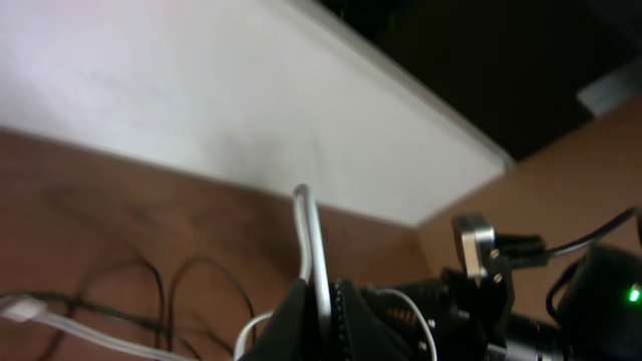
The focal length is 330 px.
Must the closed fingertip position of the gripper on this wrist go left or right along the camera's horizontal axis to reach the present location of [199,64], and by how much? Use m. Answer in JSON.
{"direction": "left", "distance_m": 0.173}

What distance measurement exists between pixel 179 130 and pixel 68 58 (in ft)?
0.566

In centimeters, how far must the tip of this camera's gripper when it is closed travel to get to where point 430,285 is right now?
20.4

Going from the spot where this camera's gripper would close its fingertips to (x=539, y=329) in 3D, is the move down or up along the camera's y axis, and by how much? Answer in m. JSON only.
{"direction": "down", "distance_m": 0.080}

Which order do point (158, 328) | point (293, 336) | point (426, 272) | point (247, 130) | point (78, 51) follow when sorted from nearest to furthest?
point (293, 336) < point (78, 51) < point (158, 328) < point (247, 130) < point (426, 272)

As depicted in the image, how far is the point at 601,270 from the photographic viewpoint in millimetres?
220

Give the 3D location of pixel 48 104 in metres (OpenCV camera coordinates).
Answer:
(-0.380, -0.105, 0.446)

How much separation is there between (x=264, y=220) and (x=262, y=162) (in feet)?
0.410

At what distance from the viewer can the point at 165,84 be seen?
18.29 inches

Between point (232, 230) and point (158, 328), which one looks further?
point (232, 230)

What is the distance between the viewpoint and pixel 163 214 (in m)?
0.547

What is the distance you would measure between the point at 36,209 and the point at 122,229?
105 millimetres

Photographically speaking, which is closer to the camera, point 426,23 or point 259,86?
point 259,86

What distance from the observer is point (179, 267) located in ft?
1.690

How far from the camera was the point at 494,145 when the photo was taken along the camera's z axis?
92.3 centimetres

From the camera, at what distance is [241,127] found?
22.45 inches

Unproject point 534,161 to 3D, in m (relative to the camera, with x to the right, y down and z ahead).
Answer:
(0.597, -0.054, 0.917)

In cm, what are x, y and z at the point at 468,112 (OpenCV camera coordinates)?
(37.4, -17.5, 83.6)

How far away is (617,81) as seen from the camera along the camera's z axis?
32.28 inches

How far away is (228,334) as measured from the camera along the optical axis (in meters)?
0.508

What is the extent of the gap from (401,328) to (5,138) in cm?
56.9

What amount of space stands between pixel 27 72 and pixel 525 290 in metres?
1.106

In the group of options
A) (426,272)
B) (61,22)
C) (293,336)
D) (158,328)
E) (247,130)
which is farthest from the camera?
(426,272)

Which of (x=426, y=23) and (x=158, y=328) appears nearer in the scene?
(x=158, y=328)

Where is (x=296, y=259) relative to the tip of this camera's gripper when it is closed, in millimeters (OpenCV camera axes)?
(-57, 133, 599)

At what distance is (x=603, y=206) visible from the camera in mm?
781

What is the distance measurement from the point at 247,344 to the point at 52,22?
50.4 centimetres
